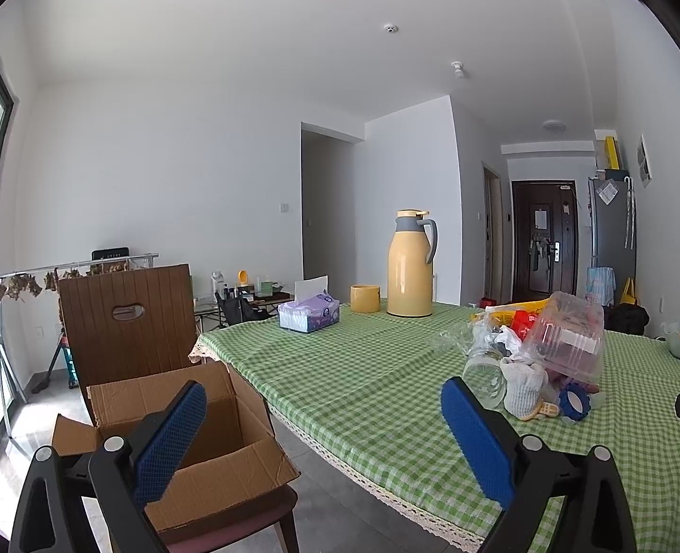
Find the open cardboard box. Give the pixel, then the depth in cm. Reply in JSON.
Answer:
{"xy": [216, 434], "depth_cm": 49.9}

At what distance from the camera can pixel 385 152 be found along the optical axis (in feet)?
11.789

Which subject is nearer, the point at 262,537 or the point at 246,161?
the point at 262,537

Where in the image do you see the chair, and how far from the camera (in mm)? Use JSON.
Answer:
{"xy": [136, 323], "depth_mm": 633}

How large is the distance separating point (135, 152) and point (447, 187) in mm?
3178

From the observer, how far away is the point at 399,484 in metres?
0.223

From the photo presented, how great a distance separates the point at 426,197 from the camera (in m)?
3.269

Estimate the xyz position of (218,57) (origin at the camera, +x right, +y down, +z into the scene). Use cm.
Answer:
(-106.4, -205.7, 197.6)

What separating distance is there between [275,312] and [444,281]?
1900mm

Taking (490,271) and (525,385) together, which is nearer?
(525,385)

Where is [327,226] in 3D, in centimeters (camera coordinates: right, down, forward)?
(-18.8, -76.9, 445.7)

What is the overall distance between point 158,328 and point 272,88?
3.083 m

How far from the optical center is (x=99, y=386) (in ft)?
1.255

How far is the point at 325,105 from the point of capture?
3302 millimetres

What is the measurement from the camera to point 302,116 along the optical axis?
3.150 meters

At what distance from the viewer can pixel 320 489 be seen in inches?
37.82

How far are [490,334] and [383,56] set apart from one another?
2.810m

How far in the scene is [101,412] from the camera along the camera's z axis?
13.97 inches

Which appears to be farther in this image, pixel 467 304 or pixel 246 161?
pixel 467 304
